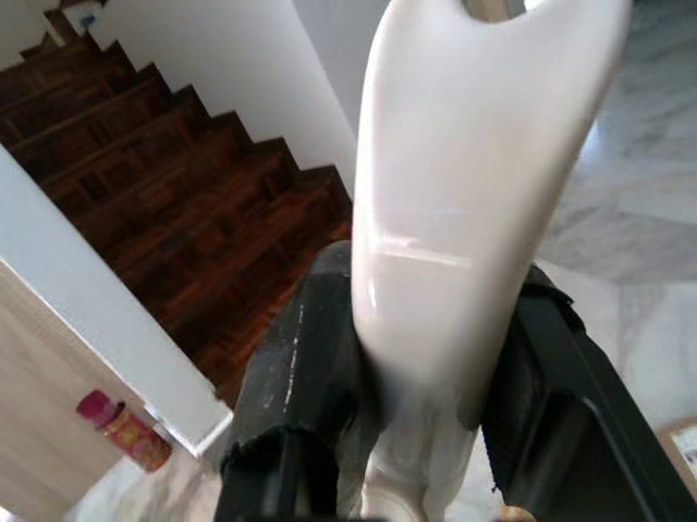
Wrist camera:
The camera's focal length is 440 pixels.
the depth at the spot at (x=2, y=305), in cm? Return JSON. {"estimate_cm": 123.4}
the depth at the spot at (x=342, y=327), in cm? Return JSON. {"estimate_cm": 6.2}
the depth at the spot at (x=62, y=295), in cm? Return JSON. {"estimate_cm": 97.0}
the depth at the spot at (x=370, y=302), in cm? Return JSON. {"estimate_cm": 6.0}
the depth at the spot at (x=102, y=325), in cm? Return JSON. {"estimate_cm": 101.9}
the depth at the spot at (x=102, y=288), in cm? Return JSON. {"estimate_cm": 101.3}
